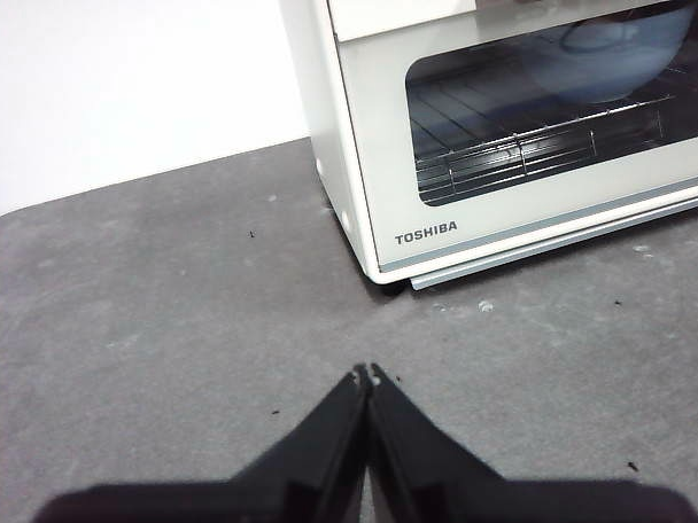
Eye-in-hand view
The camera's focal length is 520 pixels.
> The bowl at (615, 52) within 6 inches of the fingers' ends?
nope
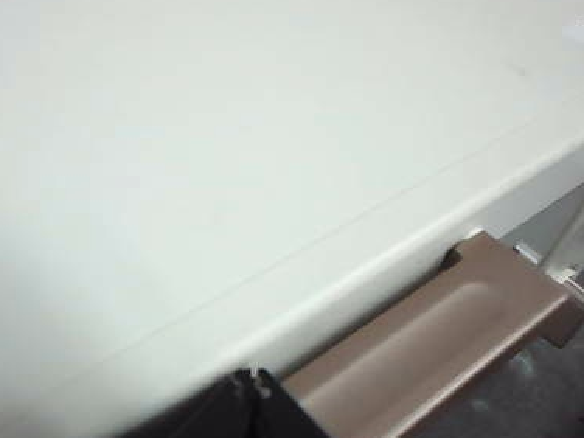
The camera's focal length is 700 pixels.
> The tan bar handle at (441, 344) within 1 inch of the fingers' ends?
nope
